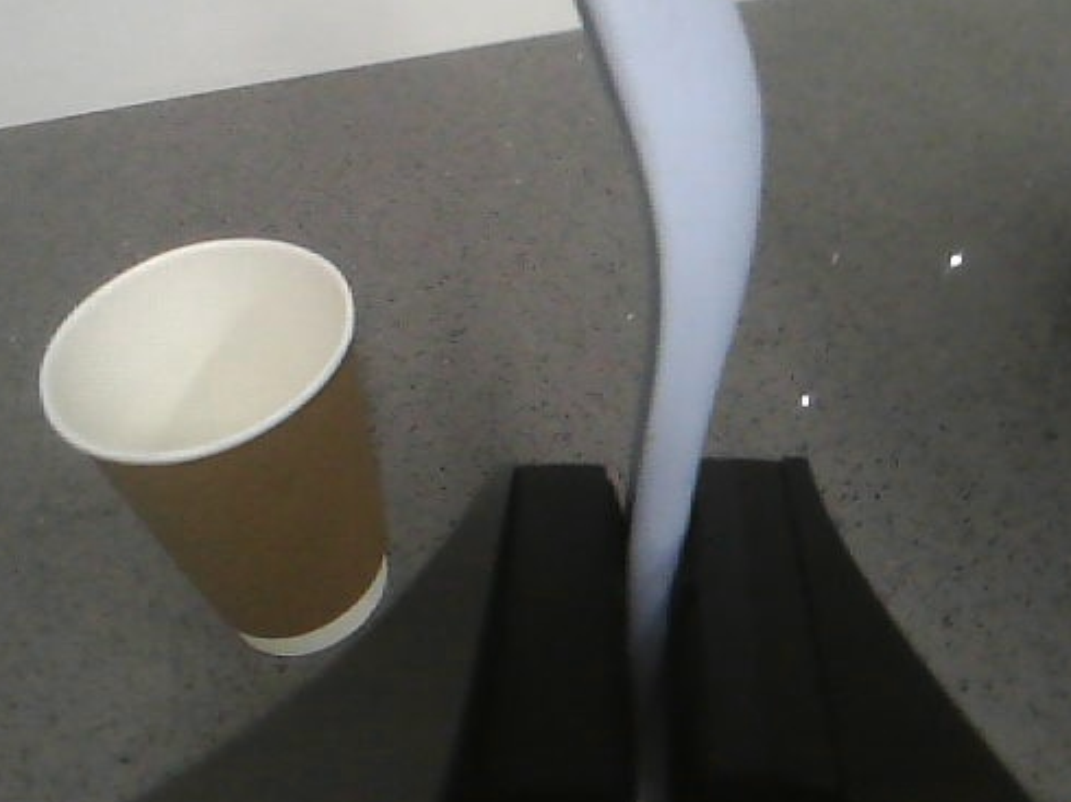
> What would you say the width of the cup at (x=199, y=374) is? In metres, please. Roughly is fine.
0.08 metres or so.
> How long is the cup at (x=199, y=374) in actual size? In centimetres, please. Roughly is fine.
My estimate is 14 centimetres.
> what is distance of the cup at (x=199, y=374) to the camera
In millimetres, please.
The camera is 367 millimetres from the cup at (x=199, y=374).
